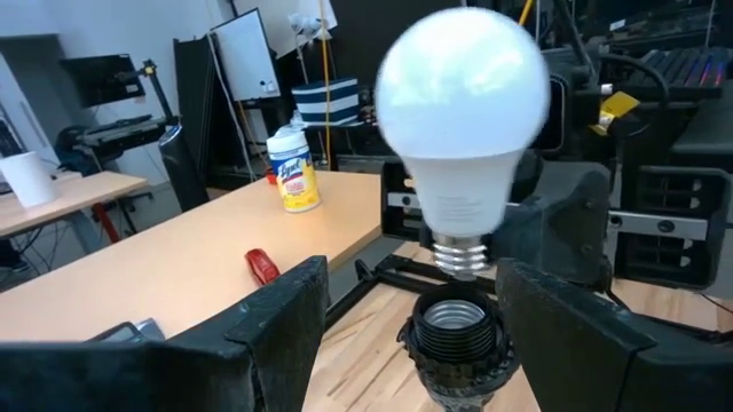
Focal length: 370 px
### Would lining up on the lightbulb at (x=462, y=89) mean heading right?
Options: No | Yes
Yes

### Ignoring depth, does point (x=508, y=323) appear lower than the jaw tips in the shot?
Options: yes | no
yes

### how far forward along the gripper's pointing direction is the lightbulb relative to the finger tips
1.8 centimeters

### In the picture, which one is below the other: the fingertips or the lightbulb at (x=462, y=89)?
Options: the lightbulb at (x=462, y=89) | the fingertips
the fingertips

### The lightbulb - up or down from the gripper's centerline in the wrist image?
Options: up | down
up

